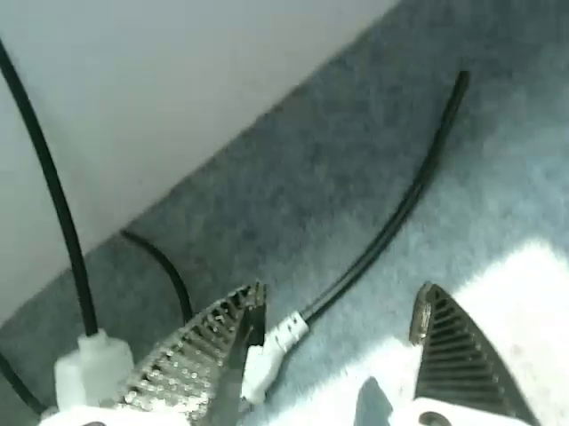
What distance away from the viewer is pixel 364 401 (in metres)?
0.161

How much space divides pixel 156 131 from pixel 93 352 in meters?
0.117

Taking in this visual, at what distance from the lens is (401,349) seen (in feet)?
0.531

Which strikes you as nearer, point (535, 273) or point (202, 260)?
point (535, 273)

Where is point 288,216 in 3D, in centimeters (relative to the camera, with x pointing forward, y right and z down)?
(20.4, -0.3, 0.1)

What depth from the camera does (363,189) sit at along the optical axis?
0.192 m

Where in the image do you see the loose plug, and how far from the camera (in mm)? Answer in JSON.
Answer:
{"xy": [267, 355], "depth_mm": 178}

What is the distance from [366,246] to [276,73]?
0.117 m

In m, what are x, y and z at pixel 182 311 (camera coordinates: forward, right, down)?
(0.205, -0.057, 0.050)

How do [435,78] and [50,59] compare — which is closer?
[50,59]

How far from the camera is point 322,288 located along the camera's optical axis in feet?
0.604

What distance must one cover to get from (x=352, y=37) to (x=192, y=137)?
10.7cm

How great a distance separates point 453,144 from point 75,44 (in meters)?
0.172

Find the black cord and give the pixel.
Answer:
(391, 222)

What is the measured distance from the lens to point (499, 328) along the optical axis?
15.0cm

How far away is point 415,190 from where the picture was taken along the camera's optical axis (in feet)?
0.584

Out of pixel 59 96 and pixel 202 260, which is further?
pixel 202 260

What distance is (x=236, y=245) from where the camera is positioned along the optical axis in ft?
0.695

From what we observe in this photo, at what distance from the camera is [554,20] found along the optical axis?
0.180 m

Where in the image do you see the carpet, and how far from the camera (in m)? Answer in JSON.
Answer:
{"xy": [498, 133], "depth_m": 0.174}
